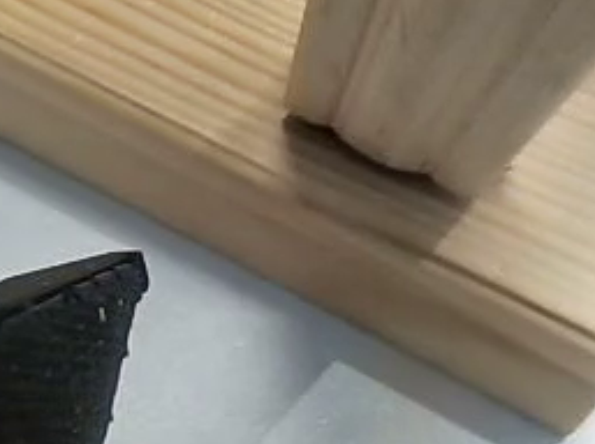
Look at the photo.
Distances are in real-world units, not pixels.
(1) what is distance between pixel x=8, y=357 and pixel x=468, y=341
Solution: 72 mm.
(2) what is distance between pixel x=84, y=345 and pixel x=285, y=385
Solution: 44 mm.
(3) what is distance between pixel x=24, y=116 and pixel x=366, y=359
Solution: 78 mm.
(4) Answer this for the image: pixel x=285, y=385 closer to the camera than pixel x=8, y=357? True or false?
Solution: False.
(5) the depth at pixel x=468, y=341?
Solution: 115 mm.
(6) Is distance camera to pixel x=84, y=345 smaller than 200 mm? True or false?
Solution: True.
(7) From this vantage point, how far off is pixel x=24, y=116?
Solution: 136 mm.
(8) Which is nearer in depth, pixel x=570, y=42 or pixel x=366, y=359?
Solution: Pixel x=570, y=42.
